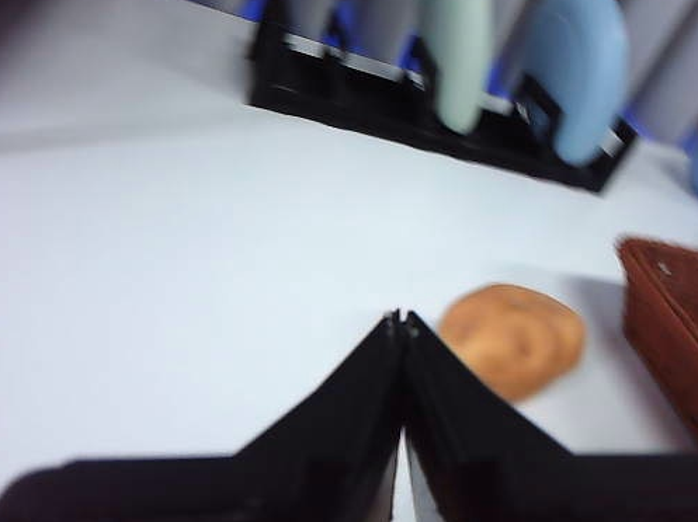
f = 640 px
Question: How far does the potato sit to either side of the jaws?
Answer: 59 mm to the right, roughly.

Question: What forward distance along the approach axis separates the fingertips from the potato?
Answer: Roughly 174 mm ahead of the tips.

